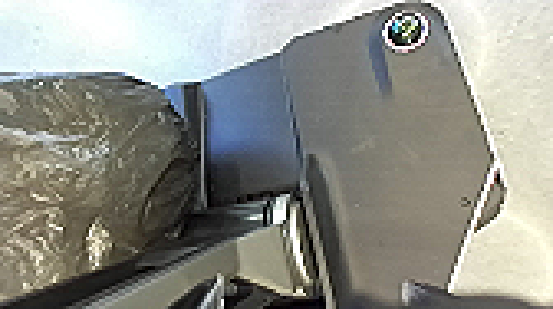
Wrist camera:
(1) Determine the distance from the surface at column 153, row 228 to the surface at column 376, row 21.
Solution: around 38.2cm
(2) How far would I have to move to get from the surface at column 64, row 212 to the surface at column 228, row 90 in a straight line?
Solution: around 34.7cm
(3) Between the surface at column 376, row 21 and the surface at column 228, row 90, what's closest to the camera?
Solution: the surface at column 376, row 21
